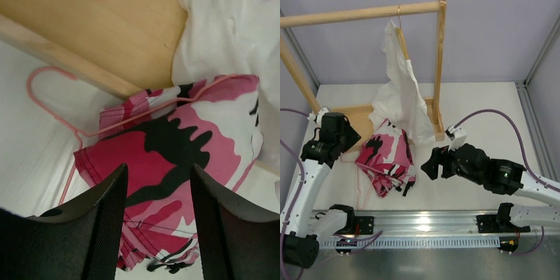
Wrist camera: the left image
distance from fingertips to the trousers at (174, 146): 10 cm
